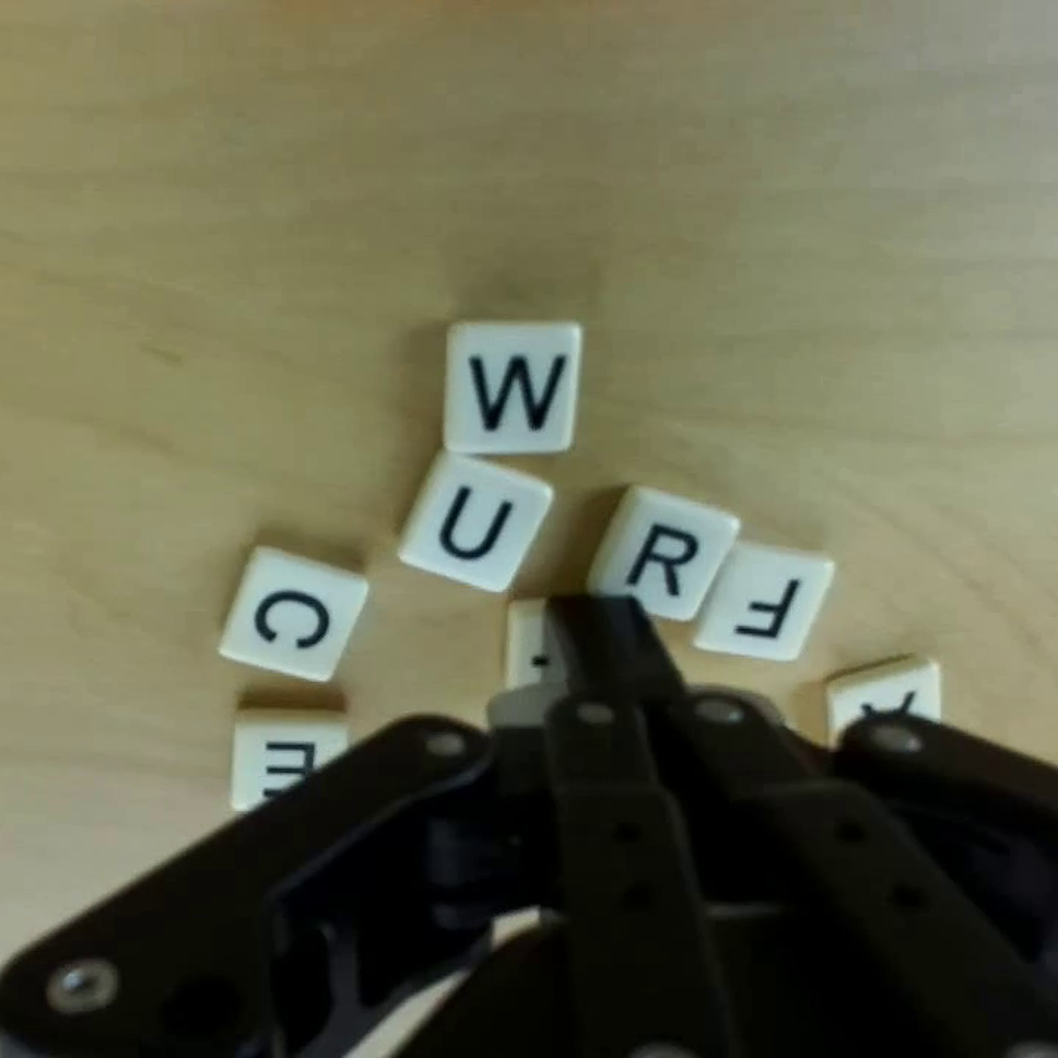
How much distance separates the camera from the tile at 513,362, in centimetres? 15.0 centimetres.
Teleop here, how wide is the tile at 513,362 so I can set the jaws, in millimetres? 19 millimetres.
